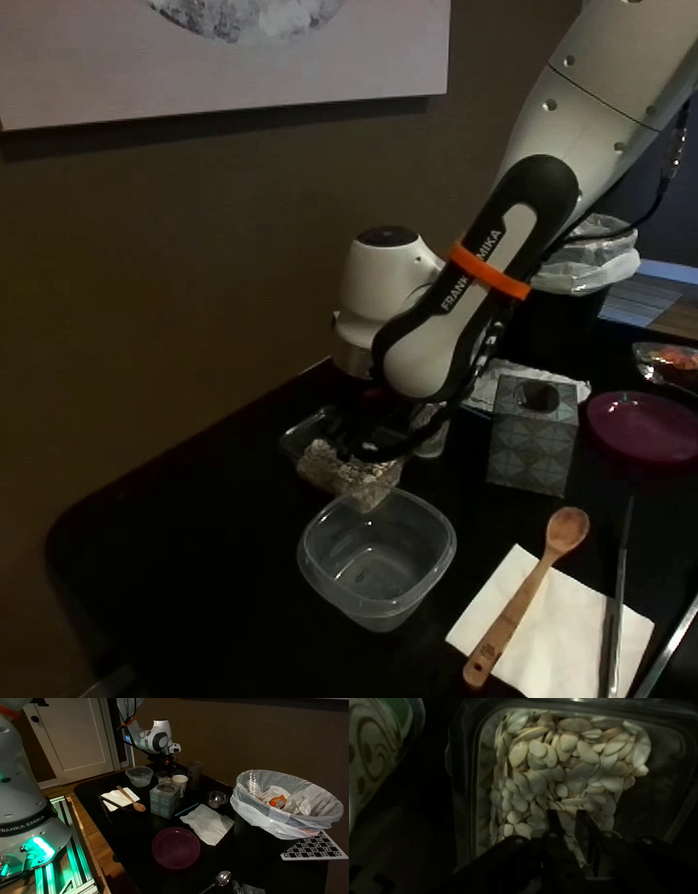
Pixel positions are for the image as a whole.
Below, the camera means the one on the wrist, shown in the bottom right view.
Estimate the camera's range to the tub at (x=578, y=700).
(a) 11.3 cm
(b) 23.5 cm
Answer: a
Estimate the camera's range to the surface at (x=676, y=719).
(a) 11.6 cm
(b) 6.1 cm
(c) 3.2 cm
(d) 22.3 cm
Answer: a
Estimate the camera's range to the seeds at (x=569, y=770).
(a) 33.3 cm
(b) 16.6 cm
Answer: b
